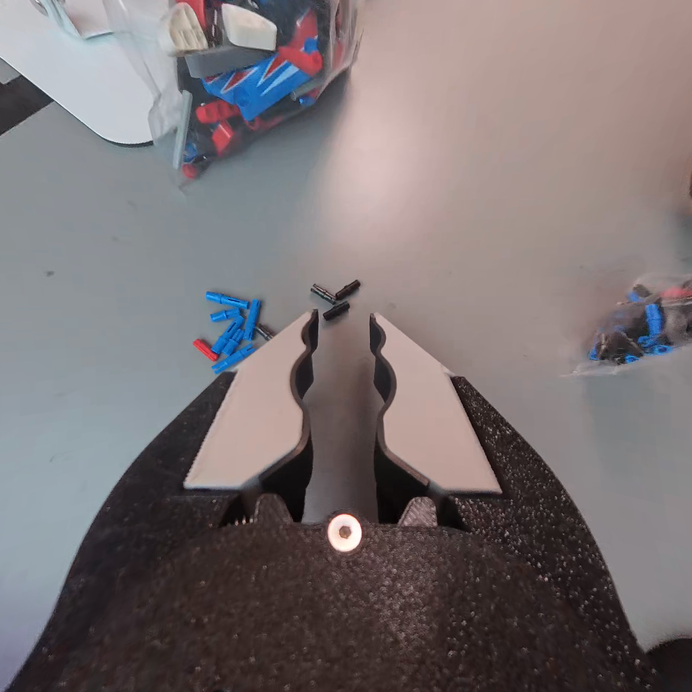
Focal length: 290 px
Tell me the distance from the camera to the grey table at <487, 187>. A rough figure will do.
=> 204 mm.
Please determine whether pixel <593, 7> is closer to the camera than the small bag at <636, 329>. Reply YES or NO.
=> NO.
what depth is pixel <32, 212> at
A rough figure will do.
=> 171 mm.
Is pixel <62, 158> further away from the camera than pixel <215, 399>? Reply YES or NO.
=> YES.
I need to know if pixel <208, 443> is closer than 100 mm to the camera. Reply YES or NO.
=> YES.
how far apart the small bag at <636, 329> and the grey table at <487, 187>
A rough figure will do.
=> 127 mm.
